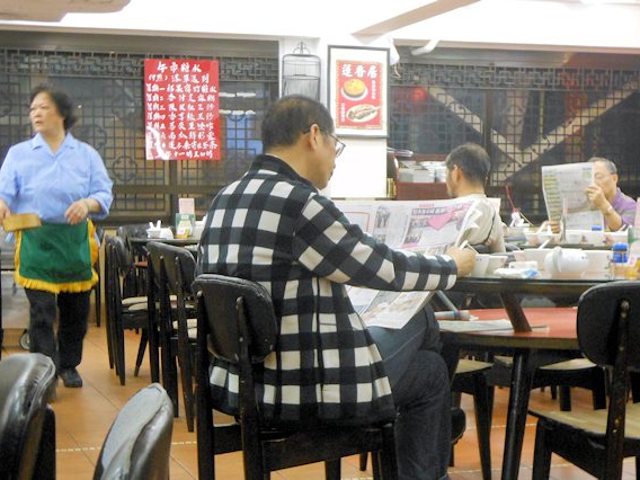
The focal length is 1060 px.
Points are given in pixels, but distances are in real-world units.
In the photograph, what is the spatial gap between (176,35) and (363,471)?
18.4 feet

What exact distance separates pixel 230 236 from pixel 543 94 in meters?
7.60

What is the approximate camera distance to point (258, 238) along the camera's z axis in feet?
8.00

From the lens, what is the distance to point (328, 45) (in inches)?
343

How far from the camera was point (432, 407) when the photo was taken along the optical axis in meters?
2.70

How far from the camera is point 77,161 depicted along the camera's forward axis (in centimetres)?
516

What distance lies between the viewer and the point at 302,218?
95.0 inches

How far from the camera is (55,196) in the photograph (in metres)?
5.05

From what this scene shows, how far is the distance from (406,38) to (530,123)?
1477 millimetres

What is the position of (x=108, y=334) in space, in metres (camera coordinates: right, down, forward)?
(-1.22, 0.54, 6.12)

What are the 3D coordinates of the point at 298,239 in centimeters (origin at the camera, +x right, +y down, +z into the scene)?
(-5, 0, 242)

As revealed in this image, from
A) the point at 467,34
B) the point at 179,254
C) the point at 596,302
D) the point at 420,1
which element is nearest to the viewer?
the point at 596,302

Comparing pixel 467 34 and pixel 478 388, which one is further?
pixel 467 34

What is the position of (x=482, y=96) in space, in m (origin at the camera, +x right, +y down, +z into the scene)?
(1.46, -1.29, 9.50)

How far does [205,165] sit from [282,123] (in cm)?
635

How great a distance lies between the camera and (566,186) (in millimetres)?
5033

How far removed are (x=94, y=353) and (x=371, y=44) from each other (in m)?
3.66

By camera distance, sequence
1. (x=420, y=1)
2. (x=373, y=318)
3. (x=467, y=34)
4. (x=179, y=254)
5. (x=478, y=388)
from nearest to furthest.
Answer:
(x=373, y=318)
(x=478, y=388)
(x=179, y=254)
(x=420, y=1)
(x=467, y=34)

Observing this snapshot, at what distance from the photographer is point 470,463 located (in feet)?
12.7

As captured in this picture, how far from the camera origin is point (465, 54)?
9.42m

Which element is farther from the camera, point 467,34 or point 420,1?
point 467,34

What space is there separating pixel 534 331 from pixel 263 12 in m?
6.24

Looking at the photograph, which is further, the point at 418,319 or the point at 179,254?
the point at 179,254
